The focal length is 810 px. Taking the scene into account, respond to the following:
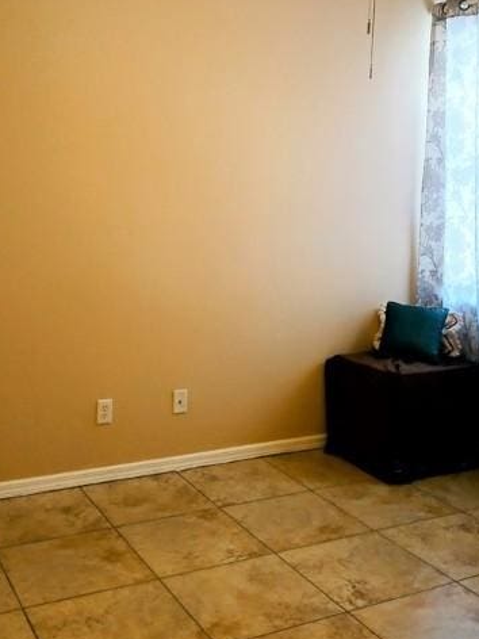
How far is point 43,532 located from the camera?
3.23 metres

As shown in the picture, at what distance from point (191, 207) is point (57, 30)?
976mm

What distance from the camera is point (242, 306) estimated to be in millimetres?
3973

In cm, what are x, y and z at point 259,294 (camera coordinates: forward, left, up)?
(401, -10, 13)

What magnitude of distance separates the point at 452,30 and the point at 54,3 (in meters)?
2.03

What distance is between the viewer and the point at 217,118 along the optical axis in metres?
3.74

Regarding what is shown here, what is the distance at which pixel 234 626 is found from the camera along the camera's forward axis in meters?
2.63

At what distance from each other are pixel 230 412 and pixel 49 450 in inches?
35.4

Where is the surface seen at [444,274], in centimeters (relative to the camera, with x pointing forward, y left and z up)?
(422, -107, 24)

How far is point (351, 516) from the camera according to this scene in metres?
3.47

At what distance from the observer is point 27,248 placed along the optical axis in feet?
11.3

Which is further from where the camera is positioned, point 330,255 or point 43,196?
point 330,255

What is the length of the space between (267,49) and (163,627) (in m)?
2.58

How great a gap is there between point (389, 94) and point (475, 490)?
2022mm

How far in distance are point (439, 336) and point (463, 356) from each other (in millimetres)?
226

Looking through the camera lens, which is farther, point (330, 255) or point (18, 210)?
point (330, 255)

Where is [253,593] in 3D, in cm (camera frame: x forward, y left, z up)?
(283, -5, -92)

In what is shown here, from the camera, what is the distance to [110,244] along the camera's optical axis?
3596 millimetres

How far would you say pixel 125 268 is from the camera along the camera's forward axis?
365 cm

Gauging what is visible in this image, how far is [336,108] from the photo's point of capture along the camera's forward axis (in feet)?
13.3
